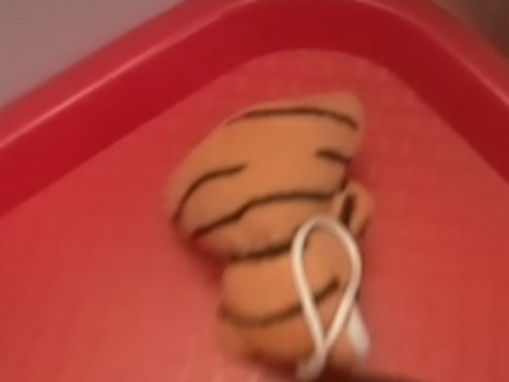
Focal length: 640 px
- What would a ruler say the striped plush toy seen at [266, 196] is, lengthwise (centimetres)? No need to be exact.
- 5 centimetres
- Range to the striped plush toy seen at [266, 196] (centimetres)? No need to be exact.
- 13 centimetres
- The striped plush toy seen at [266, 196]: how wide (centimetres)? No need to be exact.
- 4 centimetres
